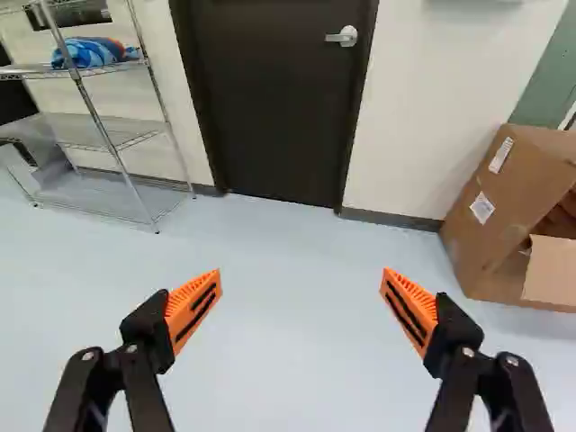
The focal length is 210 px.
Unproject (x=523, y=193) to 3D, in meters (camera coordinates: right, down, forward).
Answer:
(0.829, -0.120, 0.760)

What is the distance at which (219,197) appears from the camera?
65.77 inches

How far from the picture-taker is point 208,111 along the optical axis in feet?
4.321

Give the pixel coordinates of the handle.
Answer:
(342, 38)

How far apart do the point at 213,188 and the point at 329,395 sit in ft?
4.789

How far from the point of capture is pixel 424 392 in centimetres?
74.2

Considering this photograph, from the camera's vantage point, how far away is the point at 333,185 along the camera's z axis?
4.750ft

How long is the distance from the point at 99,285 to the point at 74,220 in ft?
2.390

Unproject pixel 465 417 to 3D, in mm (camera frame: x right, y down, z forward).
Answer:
(63, 71, 76)

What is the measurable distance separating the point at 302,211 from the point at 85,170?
1952 millimetres

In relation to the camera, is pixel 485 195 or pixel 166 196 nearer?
pixel 485 195

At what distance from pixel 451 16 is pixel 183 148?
1.587 meters

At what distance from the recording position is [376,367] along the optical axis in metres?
0.800

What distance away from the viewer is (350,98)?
43.03 inches

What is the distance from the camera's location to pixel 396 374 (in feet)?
2.574

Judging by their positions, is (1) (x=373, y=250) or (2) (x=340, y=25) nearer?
(2) (x=340, y=25)

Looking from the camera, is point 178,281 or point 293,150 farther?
point 293,150

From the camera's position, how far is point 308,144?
1.315m
